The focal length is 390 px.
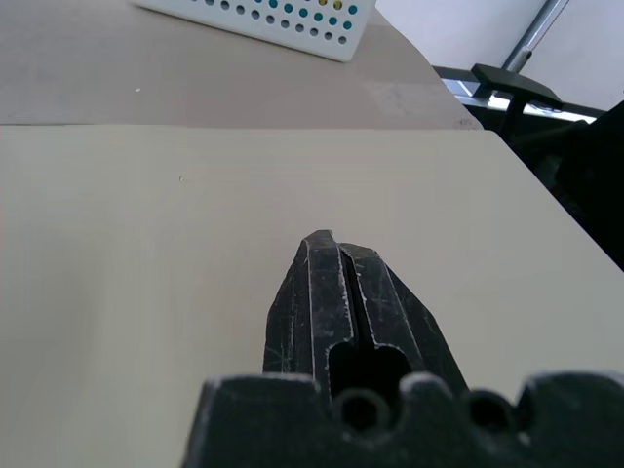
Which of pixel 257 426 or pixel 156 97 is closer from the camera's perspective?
pixel 257 426

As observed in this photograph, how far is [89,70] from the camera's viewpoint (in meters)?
0.20

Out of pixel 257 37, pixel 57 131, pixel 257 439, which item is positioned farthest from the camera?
pixel 257 37

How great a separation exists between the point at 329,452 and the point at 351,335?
0.68 inches

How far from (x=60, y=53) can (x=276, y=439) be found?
229 millimetres

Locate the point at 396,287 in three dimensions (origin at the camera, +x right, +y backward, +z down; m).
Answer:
(0.017, -0.072, 0.010)

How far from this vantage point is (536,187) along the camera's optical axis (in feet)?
0.77

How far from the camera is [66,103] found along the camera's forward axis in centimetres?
19.0

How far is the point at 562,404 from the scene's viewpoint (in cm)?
5.6

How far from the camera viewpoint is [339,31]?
256 mm

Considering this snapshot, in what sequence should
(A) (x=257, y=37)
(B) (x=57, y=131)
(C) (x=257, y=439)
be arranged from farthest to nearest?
(A) (x=257, y=37)
(B) (x=57, y=131)
(C) (x=257, y=439)

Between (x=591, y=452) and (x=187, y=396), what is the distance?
0.10m

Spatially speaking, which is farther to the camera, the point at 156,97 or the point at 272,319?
the point at 156,97

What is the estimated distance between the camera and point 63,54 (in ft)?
0.66

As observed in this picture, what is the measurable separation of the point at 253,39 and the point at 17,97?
0.482ft

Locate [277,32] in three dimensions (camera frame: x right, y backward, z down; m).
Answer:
(-0.020, -0.255, -0.134)

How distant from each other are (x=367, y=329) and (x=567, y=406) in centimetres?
3.0

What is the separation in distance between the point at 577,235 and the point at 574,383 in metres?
0.19

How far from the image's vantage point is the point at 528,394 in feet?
0.20

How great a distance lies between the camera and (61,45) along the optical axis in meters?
0.20

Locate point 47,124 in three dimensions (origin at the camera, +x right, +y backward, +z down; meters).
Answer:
(-0.122, -0.178, -0.051)

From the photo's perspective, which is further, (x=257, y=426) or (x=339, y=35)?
(x=339, y=35)

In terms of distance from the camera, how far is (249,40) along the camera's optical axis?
0.857 feet
